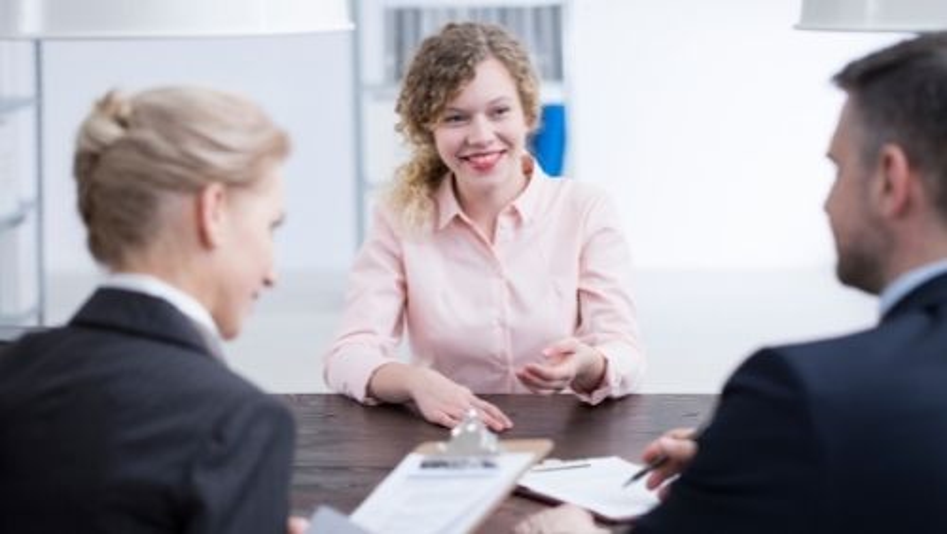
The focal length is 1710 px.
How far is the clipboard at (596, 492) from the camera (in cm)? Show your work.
Edges: (536, 465), (656, 505)
Real span ≈ 15.7 cm
Span in pixels = √((656 - 536)² + (505 - 465)²) = 126 px
Distance from the camera = focal length · real span / span in pixels = 1710 · 15.7 / 126 = 213.1 cm
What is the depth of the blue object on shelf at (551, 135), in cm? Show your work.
Edges: (551, 103), (548, 174)
Real span ≈ 23.7 cm
Span in pixels = √((551 - 548)² + (174 - 103)²) = 71 px
Distance from the camera = focal length · real span / span in pixels = 1710 · 23.7 / 71 = 570.8 cm
